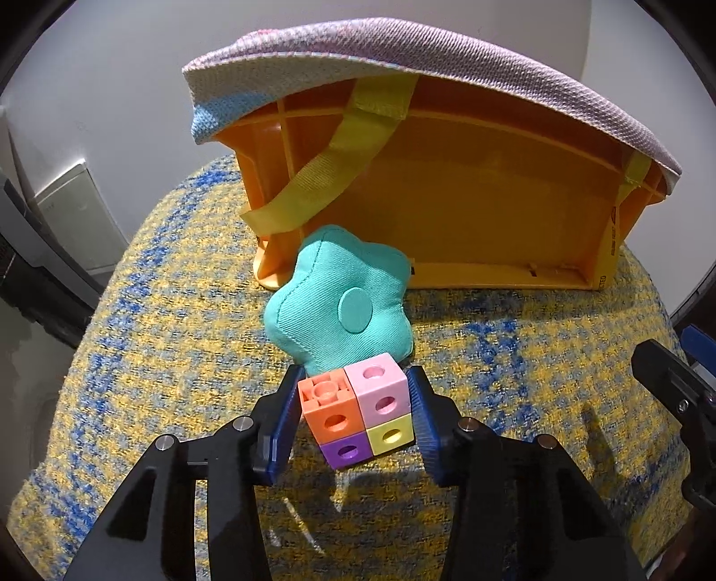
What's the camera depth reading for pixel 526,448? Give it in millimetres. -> ~63 millimetres.
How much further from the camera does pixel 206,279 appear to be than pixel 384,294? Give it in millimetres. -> ~43 millimetres.
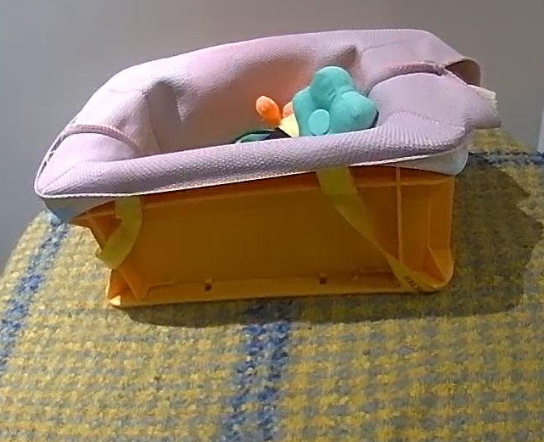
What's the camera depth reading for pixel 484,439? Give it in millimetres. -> ~286 millimetres.
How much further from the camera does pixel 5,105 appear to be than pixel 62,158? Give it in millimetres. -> ~282 millimetres.
